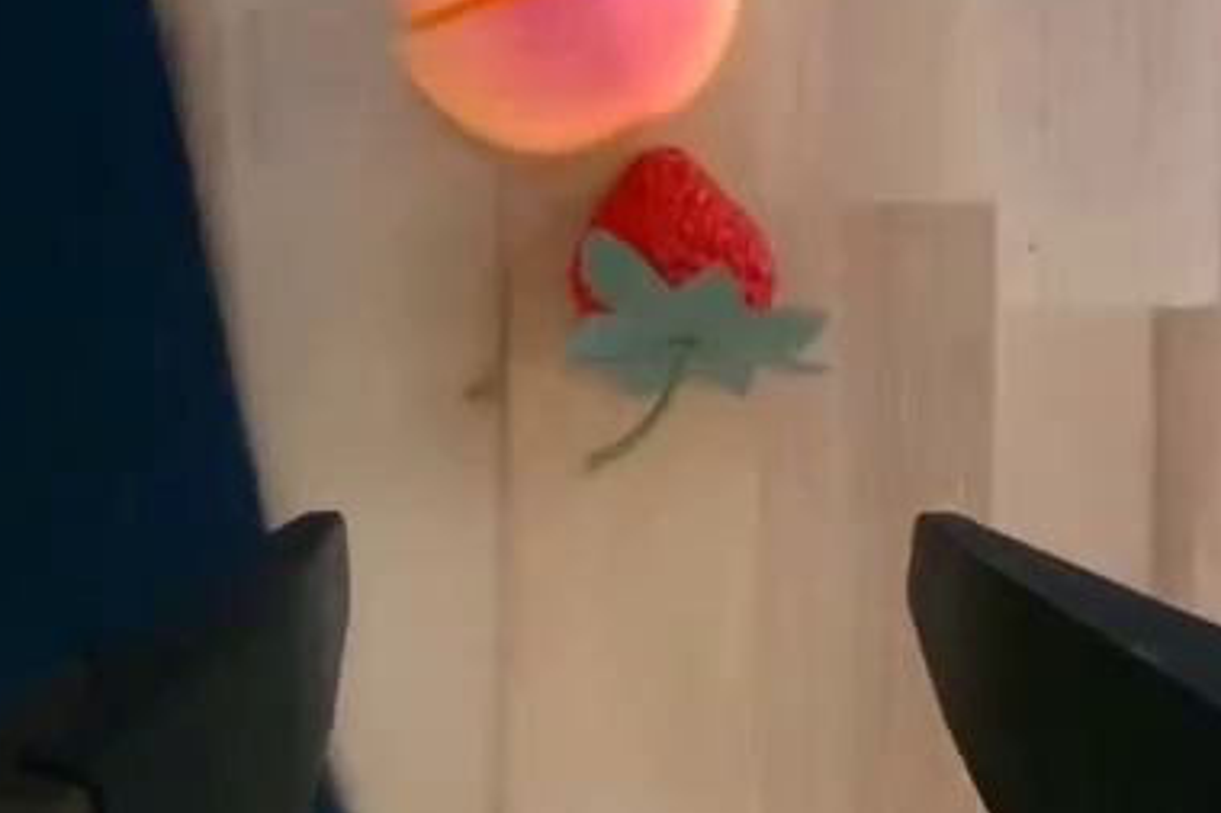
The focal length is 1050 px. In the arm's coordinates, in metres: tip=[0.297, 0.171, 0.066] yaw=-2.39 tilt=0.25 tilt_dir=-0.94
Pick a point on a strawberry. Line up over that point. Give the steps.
Strawberry: at (669, 239)
Spot straight below the gripper: (605, 438)
Offset right in the image ~ 0.008 m
Offset up in the image ~ 0.035 m
Image right, in the arm's axes = (cos(yaw), sin(yaw)) = (cos(-2.39), sin(-2.39)) = (-0.731, -0.683)
Image up, in the arm's axes = (-sin(yaw), cos(yaw)) = (0.683, -0.731)
Move = offset right * image right + offset up * image up = 0.008 * (-0.731, -0.683) + 0.035 * (0.683, -0.731) = (0.018, -0.031) m
Target = tip + move = (0.297, 0.171) + (0.018, -0.031) = (0.315, 0.140) m
Distance to move = sqrt(0.018**2 + (-0.031)**2) = 0.036 m
Lined up before the move (within 0.02 m)? 0.036 >= 0.02, so no
